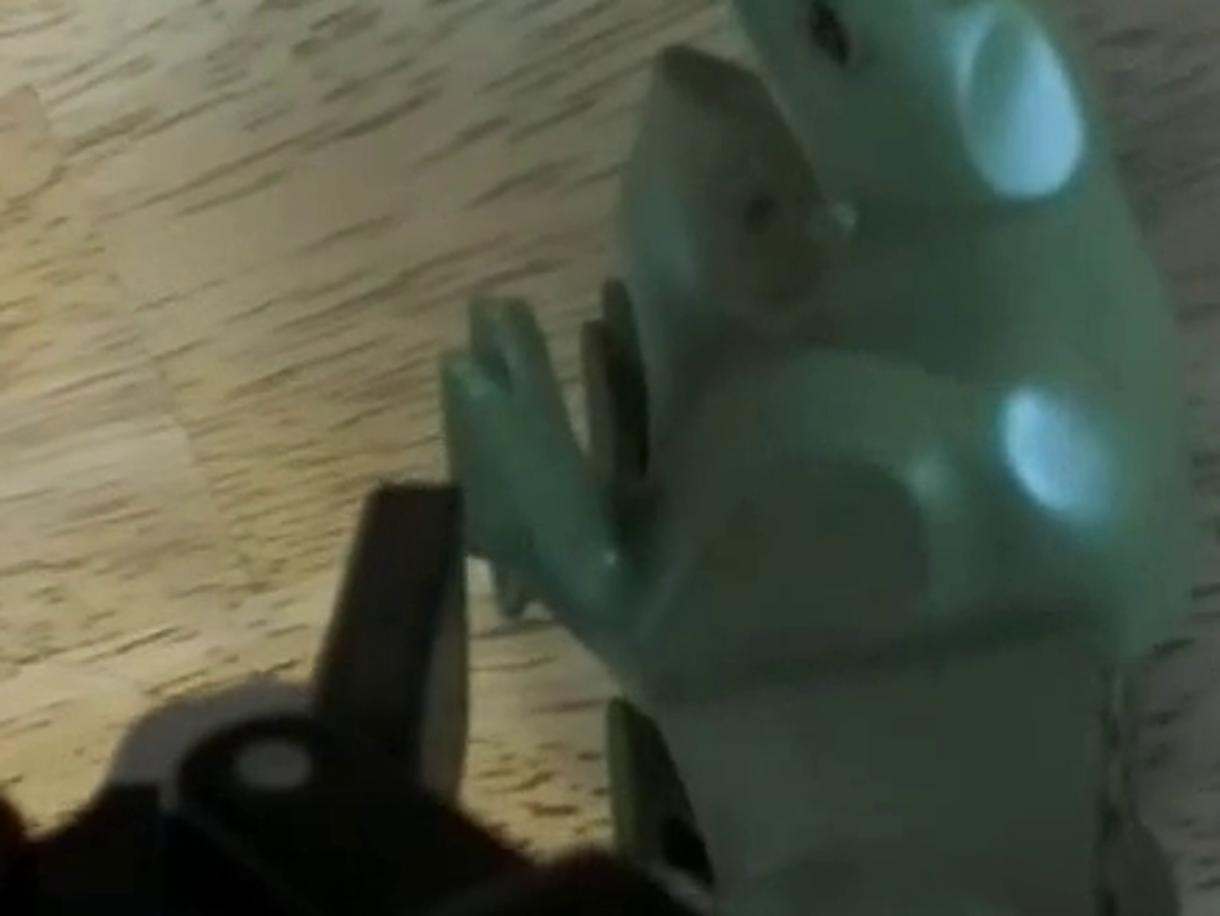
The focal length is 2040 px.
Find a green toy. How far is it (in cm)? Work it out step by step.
Position in the image: (853, 533)
Endpoints: (451, 442), (1181, 386)
Size in pixels = √((1181 − 451)² + (442 − 386)²) = 732 px
True size ≈ 5.7 cm
Depth = focal length × true size / size in pixels = 2040 × 5.7 / 732 = 15.9 cm
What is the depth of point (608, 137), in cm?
20.8
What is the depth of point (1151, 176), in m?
0.188
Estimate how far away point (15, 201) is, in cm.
23.8
